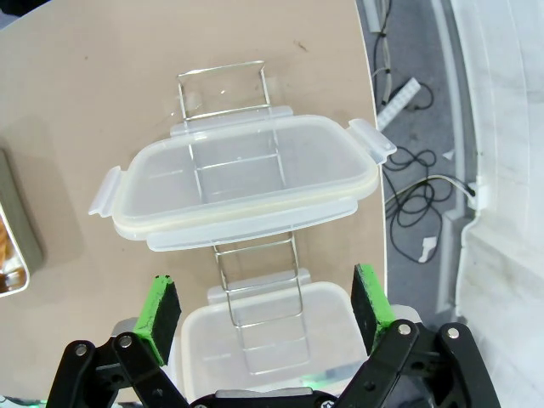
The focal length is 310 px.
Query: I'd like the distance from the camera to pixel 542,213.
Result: 99.7cm
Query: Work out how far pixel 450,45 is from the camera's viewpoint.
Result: 132.3cm
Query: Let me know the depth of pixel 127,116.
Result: 29.4cm
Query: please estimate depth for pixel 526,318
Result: 106.2cm
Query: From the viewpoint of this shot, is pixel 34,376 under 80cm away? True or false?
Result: true
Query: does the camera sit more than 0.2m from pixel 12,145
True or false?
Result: true
